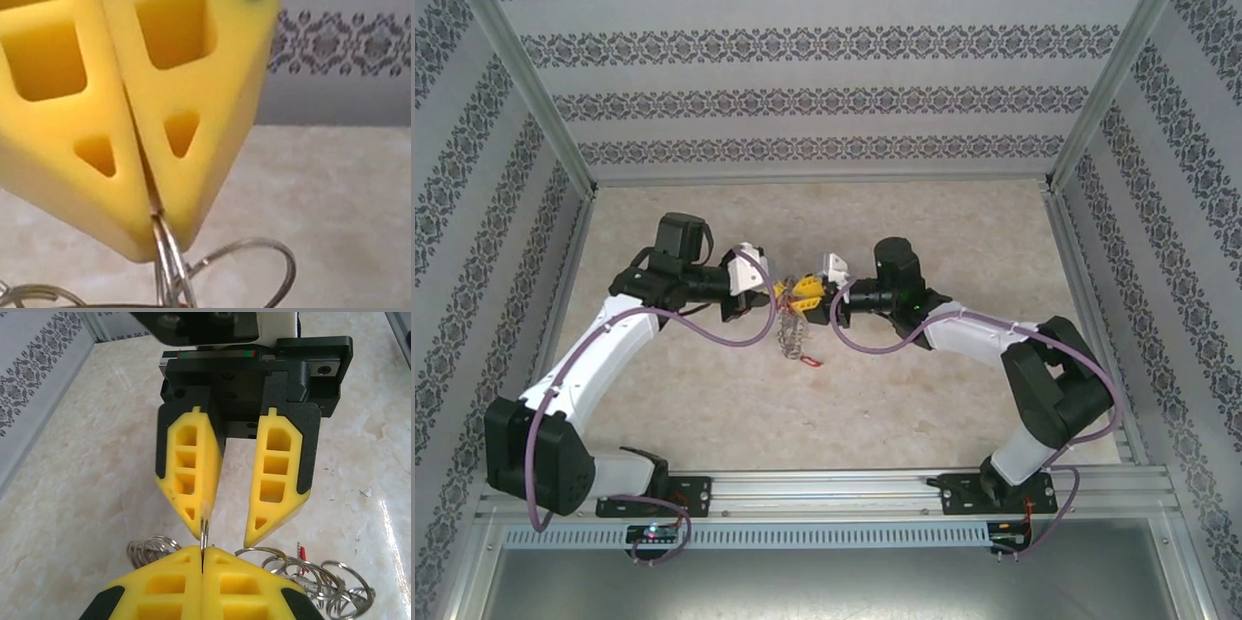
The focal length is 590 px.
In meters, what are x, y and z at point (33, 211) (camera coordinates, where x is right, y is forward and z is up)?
(-0.140, 0.468, -0.047)

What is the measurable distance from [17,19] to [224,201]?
438mm

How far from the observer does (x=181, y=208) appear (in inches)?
3.20

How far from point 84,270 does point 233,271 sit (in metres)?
0.110

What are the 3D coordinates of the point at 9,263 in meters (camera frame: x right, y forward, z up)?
(-0.142, 0.411, -0.079)

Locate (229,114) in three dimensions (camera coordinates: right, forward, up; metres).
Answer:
(0.003, 0.084, 0.005)

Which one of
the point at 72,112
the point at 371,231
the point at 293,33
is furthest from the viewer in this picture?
the point at 293,33

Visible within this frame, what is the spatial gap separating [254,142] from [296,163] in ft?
0.171

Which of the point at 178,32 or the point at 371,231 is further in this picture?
the point at 371,231

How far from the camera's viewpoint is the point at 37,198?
3.60 inches

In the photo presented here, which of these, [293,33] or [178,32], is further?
[293,33]

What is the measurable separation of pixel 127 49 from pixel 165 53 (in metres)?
0.011

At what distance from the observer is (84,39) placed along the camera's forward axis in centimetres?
8.2

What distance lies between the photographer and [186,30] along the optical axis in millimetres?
91

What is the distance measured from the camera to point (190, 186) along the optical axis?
82 mm

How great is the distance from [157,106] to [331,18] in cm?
62.3

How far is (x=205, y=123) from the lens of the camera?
8.3 cm

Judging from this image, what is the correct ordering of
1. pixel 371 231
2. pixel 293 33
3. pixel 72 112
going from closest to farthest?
pixel 72 112, pixel 371 231, pixel 293 33

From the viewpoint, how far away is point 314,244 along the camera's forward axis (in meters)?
0.471

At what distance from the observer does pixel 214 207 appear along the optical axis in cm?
50.3

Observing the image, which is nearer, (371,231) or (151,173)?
(151,173)

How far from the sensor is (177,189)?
81 mm
